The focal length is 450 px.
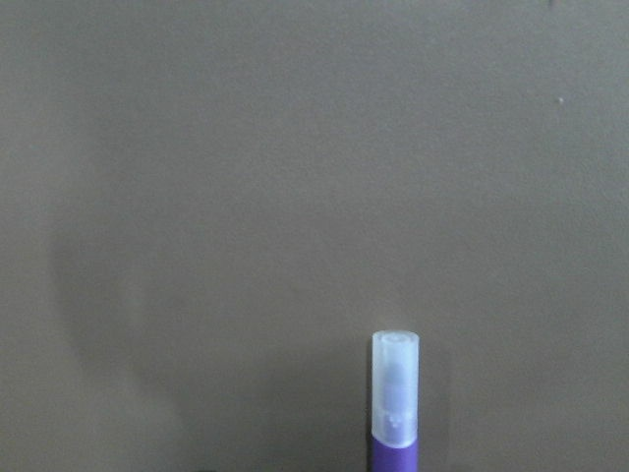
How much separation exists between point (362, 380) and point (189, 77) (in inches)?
4.78

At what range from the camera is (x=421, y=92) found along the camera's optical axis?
5.97 inches

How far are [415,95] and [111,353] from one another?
14.1 centimetres

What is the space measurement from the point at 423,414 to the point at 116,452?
0.376 feet

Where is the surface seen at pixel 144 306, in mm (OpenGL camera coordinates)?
(-61, -26, -163)

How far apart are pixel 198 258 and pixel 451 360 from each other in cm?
9.7

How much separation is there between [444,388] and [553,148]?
9.1 centimetres

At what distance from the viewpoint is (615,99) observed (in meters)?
0.15

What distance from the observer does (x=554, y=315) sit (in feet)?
0.52

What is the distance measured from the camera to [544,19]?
0.484 ft

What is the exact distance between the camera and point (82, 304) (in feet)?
0.54

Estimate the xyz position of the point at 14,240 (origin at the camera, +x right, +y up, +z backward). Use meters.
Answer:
(-0.108, -0.002, -0.162)

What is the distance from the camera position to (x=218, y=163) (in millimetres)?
157

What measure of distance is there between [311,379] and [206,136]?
0.09 metres

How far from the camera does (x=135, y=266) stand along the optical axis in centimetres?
16.2

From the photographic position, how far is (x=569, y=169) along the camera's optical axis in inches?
6.00

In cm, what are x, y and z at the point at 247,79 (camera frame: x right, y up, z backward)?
(-2.3, 5.2, -15.3)

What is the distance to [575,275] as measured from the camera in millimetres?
156
